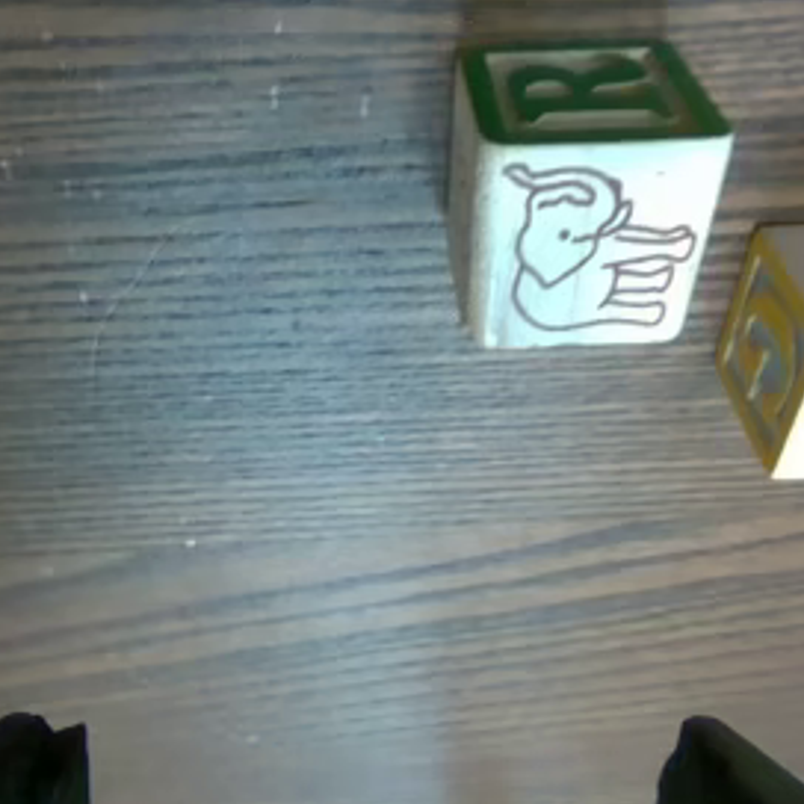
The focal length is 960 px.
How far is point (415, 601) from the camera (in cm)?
21.9
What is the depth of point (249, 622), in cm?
22.3
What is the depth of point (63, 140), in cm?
14.1
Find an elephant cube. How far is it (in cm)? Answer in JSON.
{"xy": [589, 158], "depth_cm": 11.1}
